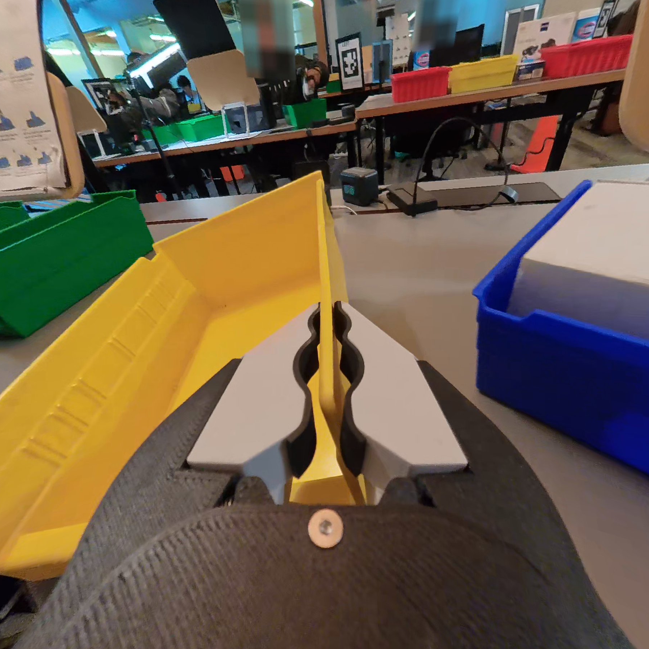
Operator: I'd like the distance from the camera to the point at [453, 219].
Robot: approx. 50.6 centimeters
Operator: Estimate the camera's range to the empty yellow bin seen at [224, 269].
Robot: approx. 35.1 centimeters
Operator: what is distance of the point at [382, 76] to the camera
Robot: approx. 297.4 centimeters
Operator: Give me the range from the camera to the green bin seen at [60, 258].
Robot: approx. 42.4 centimeters
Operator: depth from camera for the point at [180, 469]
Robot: approx. 6.3 centimeters
